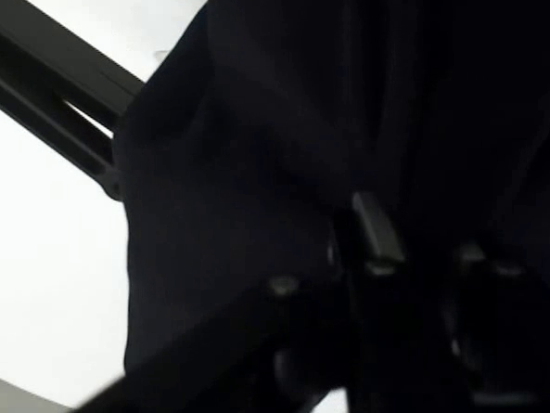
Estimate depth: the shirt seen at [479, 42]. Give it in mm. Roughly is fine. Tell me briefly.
I'd say 191 mm.
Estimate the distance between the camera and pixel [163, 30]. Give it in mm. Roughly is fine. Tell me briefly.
Close to 636 mm.
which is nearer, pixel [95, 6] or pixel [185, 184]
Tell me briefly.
Pixel [185, 184] is closer.
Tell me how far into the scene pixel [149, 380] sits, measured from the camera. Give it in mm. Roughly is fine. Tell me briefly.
Its depth is about 98 mm.
